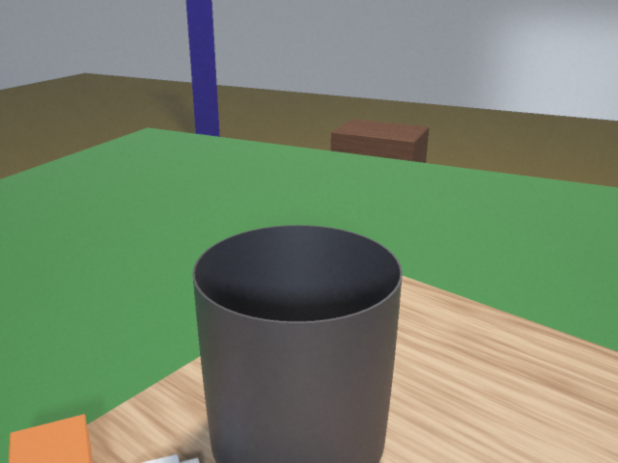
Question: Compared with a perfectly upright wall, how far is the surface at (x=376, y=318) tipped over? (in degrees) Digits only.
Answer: 0

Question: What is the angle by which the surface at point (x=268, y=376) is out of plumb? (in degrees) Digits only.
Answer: 1

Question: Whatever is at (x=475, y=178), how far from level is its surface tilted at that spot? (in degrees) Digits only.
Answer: 0

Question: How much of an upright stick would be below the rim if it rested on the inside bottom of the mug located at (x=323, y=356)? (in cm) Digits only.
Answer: 9.5

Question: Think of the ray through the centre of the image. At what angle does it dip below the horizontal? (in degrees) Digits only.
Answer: 24

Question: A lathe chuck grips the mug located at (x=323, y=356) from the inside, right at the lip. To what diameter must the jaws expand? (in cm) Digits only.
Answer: 9.7

